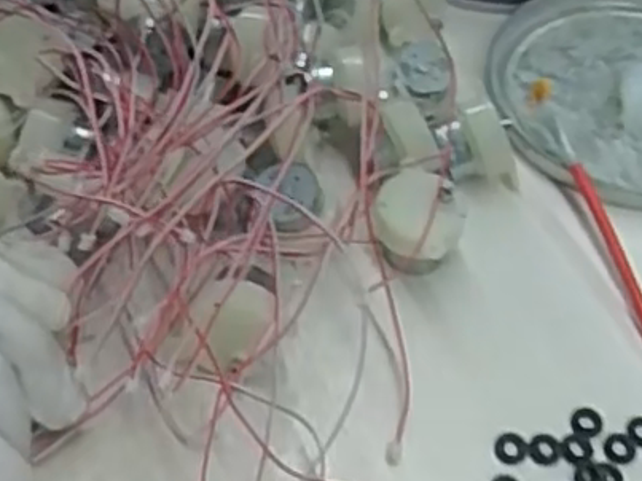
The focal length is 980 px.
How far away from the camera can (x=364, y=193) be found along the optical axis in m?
0.350

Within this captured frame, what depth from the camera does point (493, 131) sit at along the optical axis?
0.378 metres

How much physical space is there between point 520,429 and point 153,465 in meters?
0.116

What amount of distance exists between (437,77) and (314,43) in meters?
0.051

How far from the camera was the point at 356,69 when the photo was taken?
38.2 cm

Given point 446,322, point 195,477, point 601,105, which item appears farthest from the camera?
point 601,105

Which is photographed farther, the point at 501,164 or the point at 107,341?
the point at 501,164

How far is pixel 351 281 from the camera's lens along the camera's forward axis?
0.360 meters

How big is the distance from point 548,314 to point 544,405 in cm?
3.8

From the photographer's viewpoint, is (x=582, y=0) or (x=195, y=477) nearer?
(x=195, y=477)

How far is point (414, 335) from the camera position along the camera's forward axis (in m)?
0.350

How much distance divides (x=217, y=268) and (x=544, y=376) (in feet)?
0.378

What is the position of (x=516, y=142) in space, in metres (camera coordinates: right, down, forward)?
(0.079, -0.040, 0.393)

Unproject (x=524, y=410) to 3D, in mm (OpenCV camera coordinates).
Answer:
(67, 55, 326)

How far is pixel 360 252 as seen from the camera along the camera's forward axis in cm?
36.2

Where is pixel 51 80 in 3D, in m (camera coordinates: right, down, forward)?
(-0.099, -0.059, 0.367)

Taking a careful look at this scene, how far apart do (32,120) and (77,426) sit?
0.393ft

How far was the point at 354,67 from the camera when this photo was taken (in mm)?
381

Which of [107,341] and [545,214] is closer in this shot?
[107,341]

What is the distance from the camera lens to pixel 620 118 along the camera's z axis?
40.4 centimetres

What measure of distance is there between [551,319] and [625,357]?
0.028m

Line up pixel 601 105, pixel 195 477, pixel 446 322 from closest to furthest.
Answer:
1. pixel 195 477
2. pixel 446 322
3. pixel 601 105

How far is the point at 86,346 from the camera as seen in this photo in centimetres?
34.9
